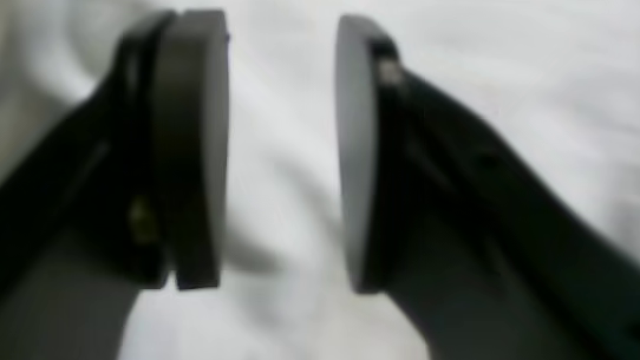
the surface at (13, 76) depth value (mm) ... 184
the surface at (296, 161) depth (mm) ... 186
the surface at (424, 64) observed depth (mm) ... 196
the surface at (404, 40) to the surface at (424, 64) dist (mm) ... 10
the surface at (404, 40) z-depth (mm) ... 197
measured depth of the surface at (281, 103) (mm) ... 189
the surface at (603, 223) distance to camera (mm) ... 189
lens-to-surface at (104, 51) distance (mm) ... 188
